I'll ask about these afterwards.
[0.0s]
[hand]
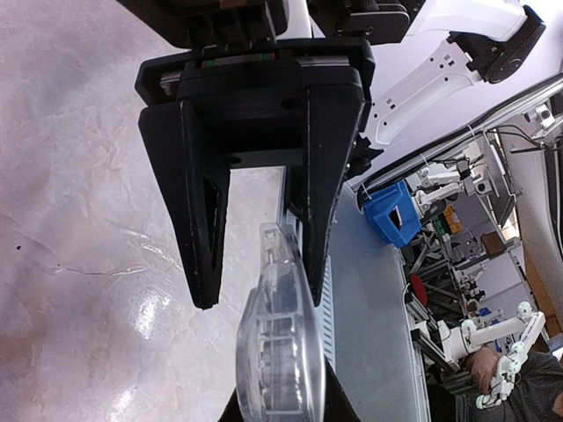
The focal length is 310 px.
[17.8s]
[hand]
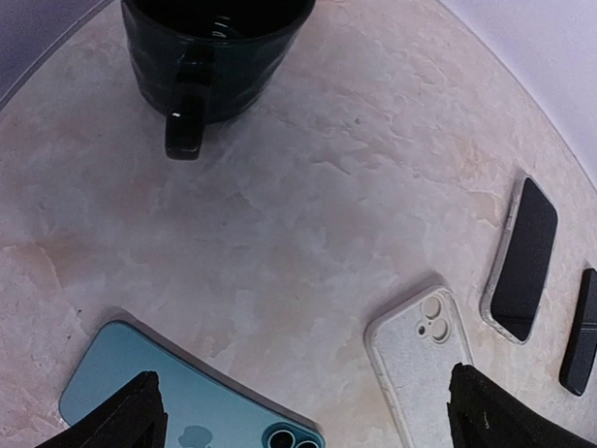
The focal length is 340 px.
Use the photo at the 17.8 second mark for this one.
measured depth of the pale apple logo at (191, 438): 6.1 inches
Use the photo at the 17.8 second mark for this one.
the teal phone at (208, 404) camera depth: 6.4 inches
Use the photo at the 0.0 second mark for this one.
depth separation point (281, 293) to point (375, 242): 27.3 inches
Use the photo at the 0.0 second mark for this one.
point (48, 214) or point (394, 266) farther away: point (394, 266)
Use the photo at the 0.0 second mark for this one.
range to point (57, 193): 7.1 inches
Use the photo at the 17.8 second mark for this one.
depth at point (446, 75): 10.8 inches
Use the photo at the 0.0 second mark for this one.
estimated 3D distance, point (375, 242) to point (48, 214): 28.4 inches
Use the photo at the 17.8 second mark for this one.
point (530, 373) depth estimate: 10.2 inches
